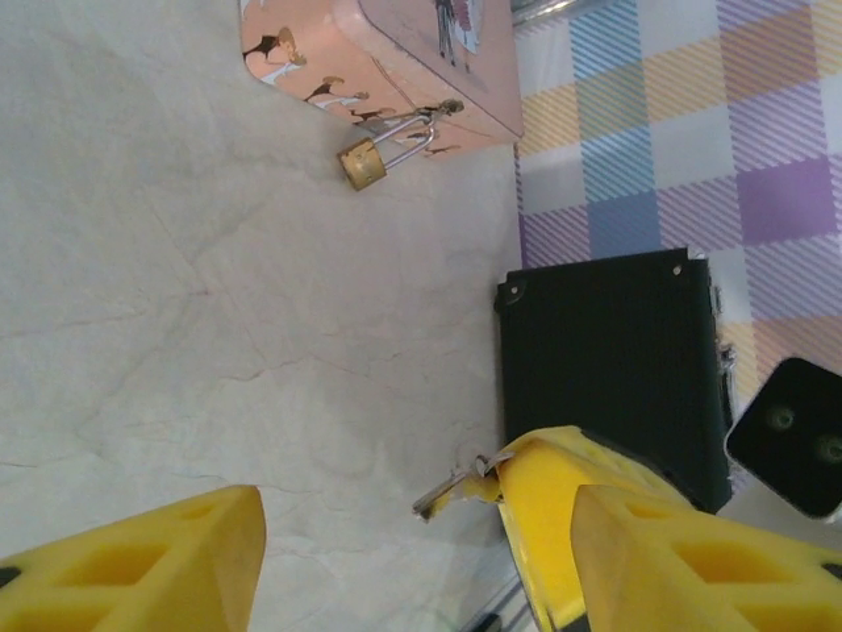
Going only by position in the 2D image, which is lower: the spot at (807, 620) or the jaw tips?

the spot at (807, 620)

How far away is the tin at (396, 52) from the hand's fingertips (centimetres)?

26.9 cm

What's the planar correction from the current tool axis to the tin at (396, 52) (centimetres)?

1.0 cm left / 8.0 cm up

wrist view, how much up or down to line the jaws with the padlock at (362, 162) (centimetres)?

1.1 cm up

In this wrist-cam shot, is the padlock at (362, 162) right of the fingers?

no

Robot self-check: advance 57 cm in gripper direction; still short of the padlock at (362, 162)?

no

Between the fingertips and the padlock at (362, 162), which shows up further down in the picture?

the fingertips

